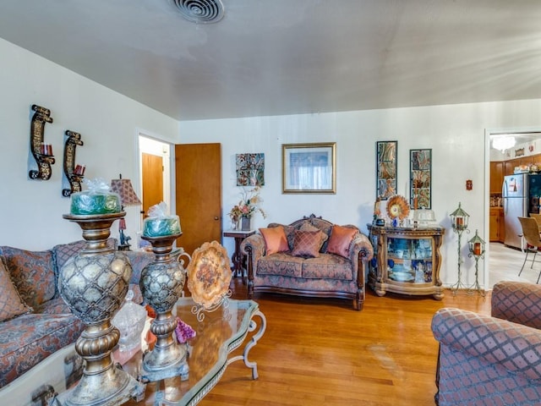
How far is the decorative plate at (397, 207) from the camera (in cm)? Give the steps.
Edge pixels: (399, 194), (399, 219)
Physical span ≈ 32.0 cm
Span in the image = 219 - 194 = 25 px
Focal length ≈ 270 px
Depth = focal length × physical span / span in the image = 270 × 32.0 / 25 = 345.6 cm
